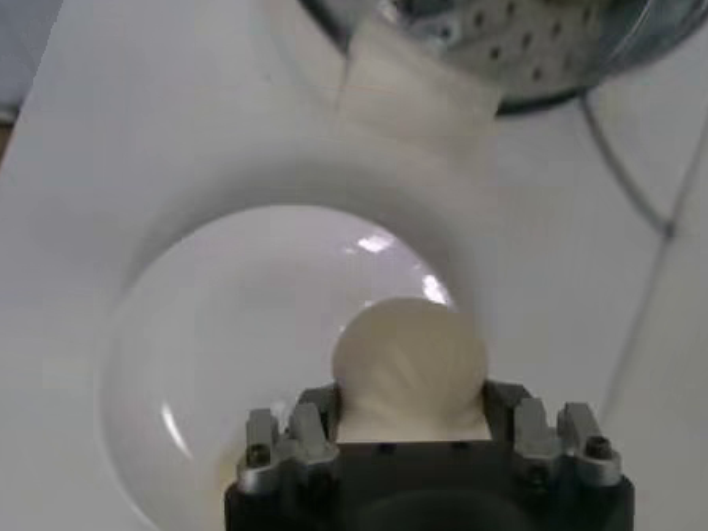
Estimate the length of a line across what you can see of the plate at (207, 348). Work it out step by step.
Actual size ~ 29.0 cm
Edges: (119, 478), (360, 220)
Size in the image = sqrt((360 - 119)**2 + (478 - 220)**2) = 353 px
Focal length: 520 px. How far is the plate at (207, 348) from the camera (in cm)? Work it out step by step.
Depth = focal length * actual size / size in the image = 520 * 29.0 / 353 = 42.7 cm
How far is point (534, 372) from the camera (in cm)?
53.5
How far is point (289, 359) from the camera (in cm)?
46.6
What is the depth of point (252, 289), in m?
0.45
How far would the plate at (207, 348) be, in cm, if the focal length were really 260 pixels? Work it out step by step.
Depth = focal length * actual size / size in the image = 260 * 29.0 / 353 = 21.4 cm
